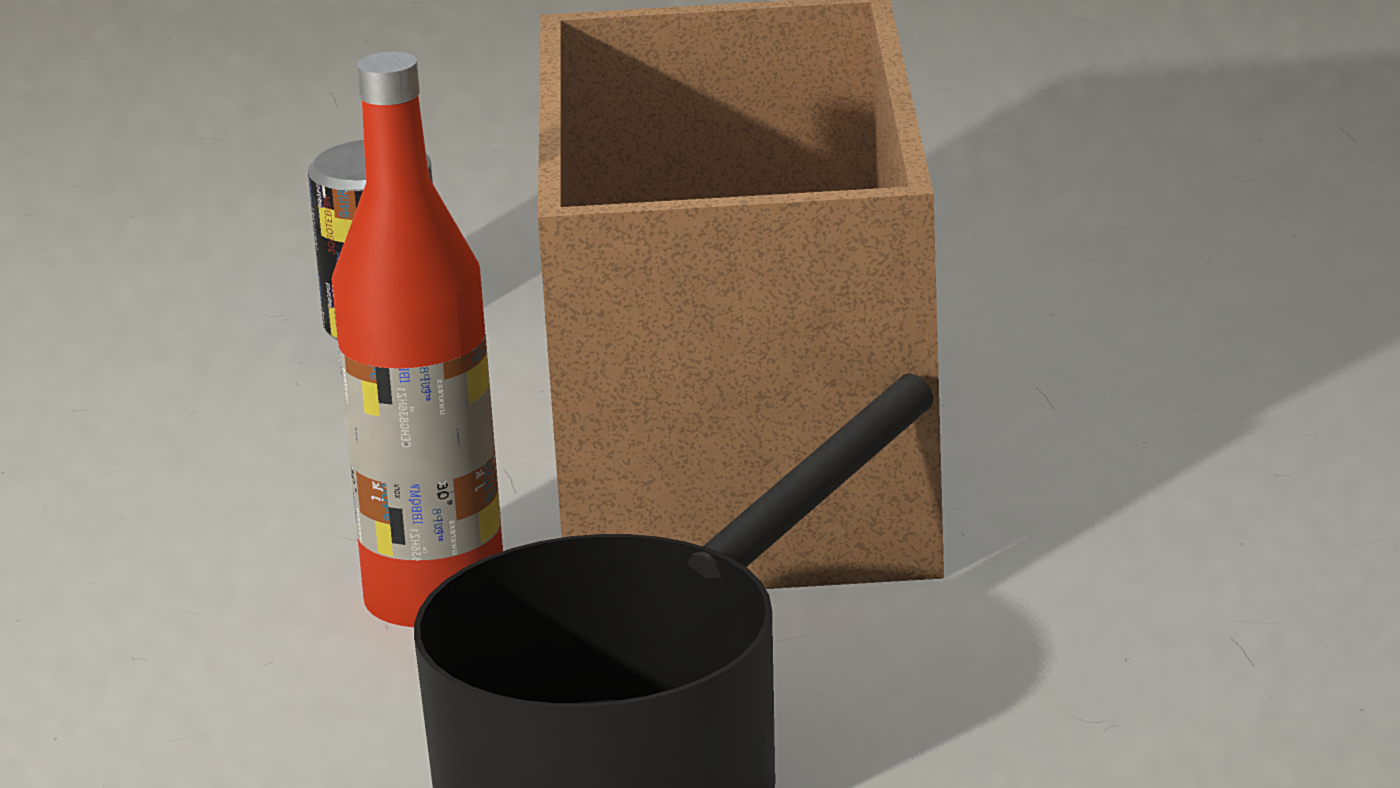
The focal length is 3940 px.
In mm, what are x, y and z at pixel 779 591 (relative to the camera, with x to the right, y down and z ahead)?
(42, 104, 2077)

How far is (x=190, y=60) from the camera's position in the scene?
2854 mm

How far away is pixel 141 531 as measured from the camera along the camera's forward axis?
7.146 ft

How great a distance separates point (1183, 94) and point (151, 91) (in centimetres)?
72.9

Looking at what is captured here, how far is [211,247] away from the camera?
2.54m

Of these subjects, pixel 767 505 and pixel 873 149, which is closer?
pixel 767 505

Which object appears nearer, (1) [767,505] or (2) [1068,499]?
(1) [767,505]

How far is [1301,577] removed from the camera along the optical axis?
2.06 metres

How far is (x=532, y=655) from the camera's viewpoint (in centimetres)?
195.5

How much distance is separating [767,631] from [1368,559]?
1.300ft

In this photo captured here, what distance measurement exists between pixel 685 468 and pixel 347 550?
21.3 cm

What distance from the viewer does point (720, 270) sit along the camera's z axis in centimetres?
200.1

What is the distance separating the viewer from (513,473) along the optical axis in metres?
2.22

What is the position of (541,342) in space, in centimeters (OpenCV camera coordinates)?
(-9.6, -3.1, 237.8)

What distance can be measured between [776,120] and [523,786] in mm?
587

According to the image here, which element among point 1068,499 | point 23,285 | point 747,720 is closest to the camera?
point 747,720

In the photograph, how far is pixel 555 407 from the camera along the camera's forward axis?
2.03 meters
